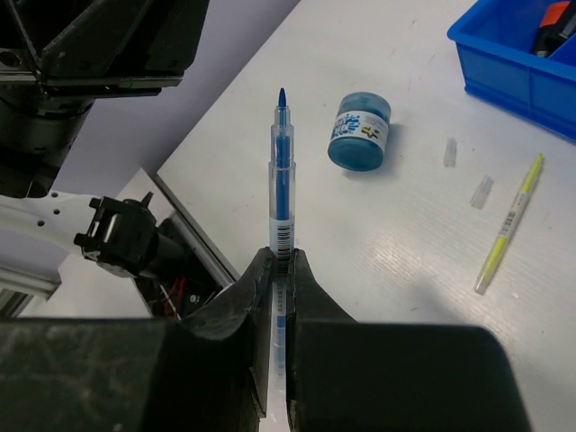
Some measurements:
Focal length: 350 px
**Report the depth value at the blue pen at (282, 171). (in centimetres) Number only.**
12

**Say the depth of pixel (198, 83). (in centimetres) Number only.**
71

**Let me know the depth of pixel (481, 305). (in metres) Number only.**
0.30

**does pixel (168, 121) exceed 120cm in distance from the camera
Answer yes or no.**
no

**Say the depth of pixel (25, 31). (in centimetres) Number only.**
12

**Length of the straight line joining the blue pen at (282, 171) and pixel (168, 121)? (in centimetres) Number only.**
66

